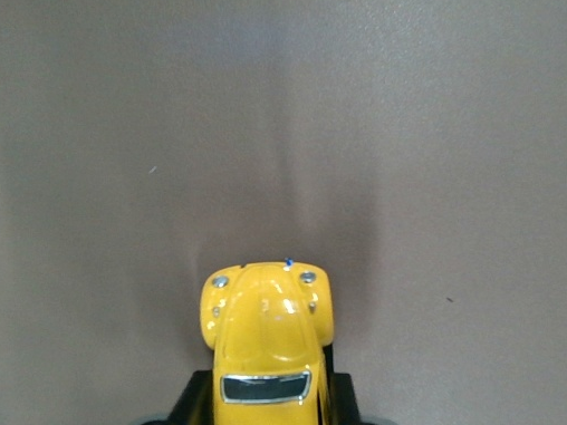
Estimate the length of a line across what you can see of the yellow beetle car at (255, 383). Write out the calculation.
Actual size ≈ 3.7 cm
Opposite edges: (213, 384), (327, 382)
Size in the image = √((327 − 213)² + (384 − 382)²) = 114 px
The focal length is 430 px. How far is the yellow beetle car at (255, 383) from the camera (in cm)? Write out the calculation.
Distance = focal length × actual size / size in the image = 430 × 3.7 / 114 = 14.0 cm
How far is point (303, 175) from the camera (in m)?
0.165
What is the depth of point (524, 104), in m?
0.161
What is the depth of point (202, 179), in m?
0.166
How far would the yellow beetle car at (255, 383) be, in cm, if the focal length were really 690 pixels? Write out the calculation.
Distance = focal length × actual size / size in the image = 690 × 3.7 / 114 = 22.4 cm
